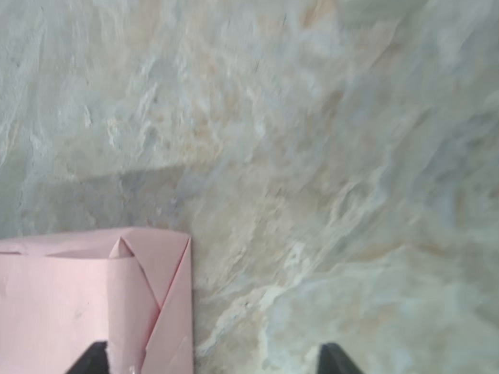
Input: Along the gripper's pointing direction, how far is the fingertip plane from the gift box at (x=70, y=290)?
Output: I'd say 0.071 m.
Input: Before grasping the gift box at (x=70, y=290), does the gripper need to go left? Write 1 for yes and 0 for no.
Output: 1
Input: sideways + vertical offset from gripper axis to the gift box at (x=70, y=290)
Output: Move 0.076 m to the left and 0.044 m down.
